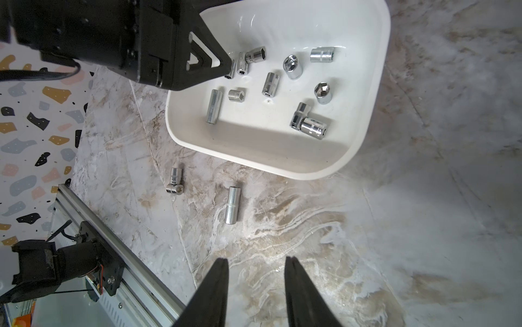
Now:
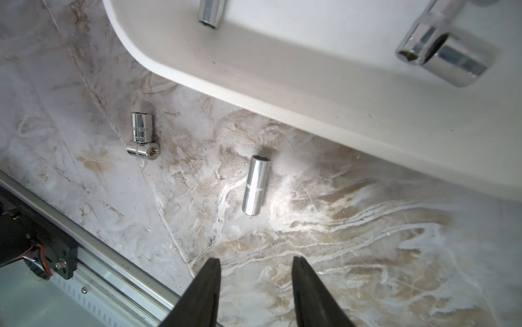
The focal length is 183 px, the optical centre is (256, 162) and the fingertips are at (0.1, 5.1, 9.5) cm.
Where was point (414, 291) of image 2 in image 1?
[338, 279]
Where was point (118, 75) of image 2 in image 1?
[168, 149]
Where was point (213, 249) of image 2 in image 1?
[209, 258]
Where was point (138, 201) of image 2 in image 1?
[168, 225]
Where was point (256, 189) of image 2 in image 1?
[232, 206]
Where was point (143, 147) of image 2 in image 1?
[174, 187]
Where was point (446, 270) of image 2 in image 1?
[353, 258]
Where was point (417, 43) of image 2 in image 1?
[292, 122]
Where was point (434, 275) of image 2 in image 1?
[347, 263]
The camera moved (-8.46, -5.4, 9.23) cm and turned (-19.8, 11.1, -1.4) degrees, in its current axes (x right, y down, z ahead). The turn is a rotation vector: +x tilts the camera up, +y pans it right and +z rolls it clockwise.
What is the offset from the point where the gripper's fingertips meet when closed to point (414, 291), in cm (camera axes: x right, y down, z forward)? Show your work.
Same point in image 1: (338, 279)
Lens distortion: small
Corrected for the turn = (338, 279) rotated by (19.8, -11.1, 1.4) degrees = (289, 201)
Disparity in x = 289 - 414 = -125 px
Pixels from centre = 289 - 256 = 33 px
Depth = (focal length × move right - pixels from centre × move ahead) / disparity = (183 × (-8.46) - 33 × 9.23) / (-125) = (-1548.18 - 304.59) / (-125) = -1852.77 / (-125) = 14.8 cm
Right of the camera ≈ 12.8 cm
Down from the camera ≈ 9.7 cm
From the fingertips = (right, down, depth) - fingertips = (12.8, 9.7, 14.8) - (0.1, 5.1, 9.5) = (12.7, 4.6, 5.3) cm
Would closing now pinch that exact spot? no
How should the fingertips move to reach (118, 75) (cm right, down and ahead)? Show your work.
Same point in image 1: (168, 149)
Lens distortion: small
Corrected for the turn = (168, 149) rotated by (19.8, -11.1, 1.4) degrees = (108, 71)
Disparity in x = 108 - 118 = -10 px
Pixels from centre = 108 - 256 = -148 px
Depth = (focal length × move right - pixels from centre × move ahead) / disparity = (183 × (-8.46) - (-148) × 9.23) / (-10) = (-1548.18 - (-1366.04)) / (-10) = -182.14 / (-10) = 18.2 cm
Right of the camera ≈ -13.8 cm
Down from the camera ≈ -8.0 cm
From the fingertips = (right, down, depth) - fingertips = (-13.8, -8.0, 18.2) - (0.1, 5.1, 9.5) = (-13.9, -13.1, 8.7) cm
Would closing now pinch that exact spot? no
